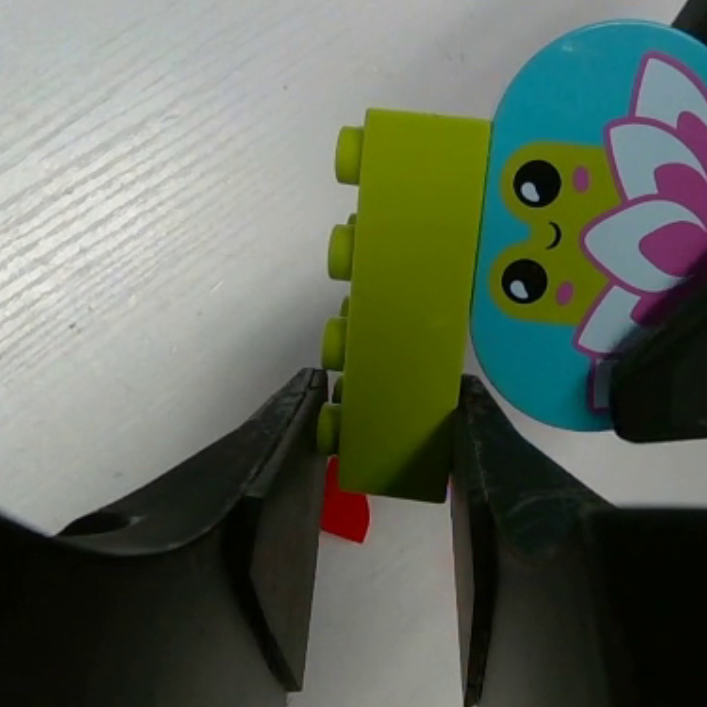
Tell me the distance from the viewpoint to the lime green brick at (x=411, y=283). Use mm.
118 mm

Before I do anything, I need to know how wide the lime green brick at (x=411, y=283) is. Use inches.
0.8 in

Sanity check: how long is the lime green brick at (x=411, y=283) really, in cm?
6.4 cm

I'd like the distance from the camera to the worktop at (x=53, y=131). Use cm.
25.4 cm

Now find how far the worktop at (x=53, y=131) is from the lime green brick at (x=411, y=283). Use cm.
19.3 cm

